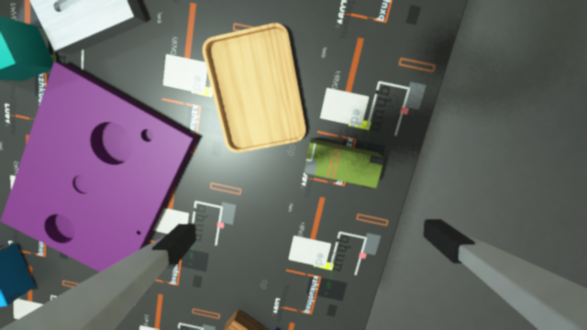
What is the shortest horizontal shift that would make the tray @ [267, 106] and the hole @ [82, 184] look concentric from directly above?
About 20 cm.
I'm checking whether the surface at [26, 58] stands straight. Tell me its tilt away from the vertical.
About 0°.
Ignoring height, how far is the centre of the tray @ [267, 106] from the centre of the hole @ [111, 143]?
About 15 cm.
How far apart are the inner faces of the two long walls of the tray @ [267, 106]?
About 7 cm.
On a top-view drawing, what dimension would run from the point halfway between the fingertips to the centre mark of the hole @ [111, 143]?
About 20 cm.
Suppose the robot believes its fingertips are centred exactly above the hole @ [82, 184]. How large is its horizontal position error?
About 24 cm.
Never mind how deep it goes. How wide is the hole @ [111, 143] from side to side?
About 4 cm.
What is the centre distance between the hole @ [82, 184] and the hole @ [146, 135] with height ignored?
About 9 cm.
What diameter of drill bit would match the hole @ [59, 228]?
About 3 cm.
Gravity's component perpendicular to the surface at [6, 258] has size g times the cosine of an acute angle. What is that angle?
About 90°.
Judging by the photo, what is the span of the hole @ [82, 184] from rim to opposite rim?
About 2 cm.
